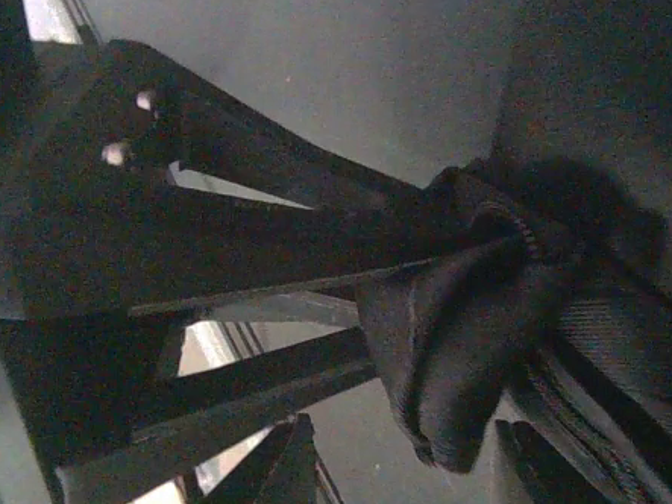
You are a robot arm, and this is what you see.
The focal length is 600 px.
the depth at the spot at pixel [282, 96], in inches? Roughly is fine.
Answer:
8 inches
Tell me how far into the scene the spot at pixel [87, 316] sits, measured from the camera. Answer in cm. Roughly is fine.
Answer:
10 centimeters
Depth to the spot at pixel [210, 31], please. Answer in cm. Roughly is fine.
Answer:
24 centimeters
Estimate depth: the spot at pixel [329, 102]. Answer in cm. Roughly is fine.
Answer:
17 centimeters
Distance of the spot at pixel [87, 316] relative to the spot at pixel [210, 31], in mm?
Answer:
174 millimeters
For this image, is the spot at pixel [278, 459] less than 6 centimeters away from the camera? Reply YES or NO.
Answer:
NO
